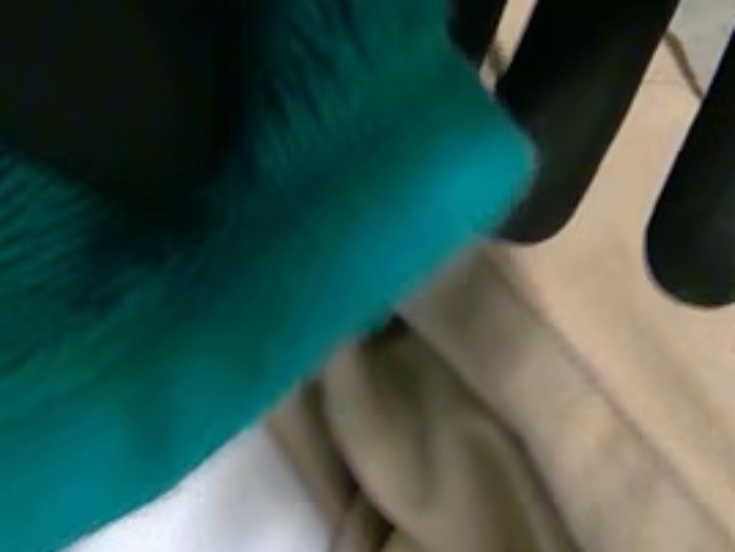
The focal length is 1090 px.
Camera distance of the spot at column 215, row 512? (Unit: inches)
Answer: 7.6 in
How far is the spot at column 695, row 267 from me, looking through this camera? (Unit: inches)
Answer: 4.8 in
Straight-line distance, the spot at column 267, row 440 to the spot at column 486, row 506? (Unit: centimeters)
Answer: 4.2 cm
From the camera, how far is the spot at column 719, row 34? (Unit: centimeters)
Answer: 54.9 cm
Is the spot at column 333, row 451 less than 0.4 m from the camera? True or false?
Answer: true
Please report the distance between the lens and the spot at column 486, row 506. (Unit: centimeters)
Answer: 19.4 cm
